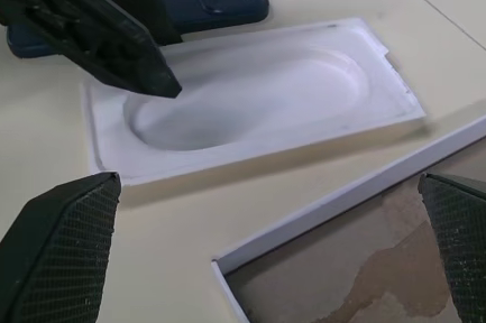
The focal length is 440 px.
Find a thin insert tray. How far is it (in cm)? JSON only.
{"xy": [249, 97], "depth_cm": 25.2}
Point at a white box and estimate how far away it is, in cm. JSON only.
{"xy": [406, 304], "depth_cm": 18.0}
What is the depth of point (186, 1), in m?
0.280
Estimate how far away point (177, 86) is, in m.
0.194
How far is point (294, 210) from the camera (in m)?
0.206
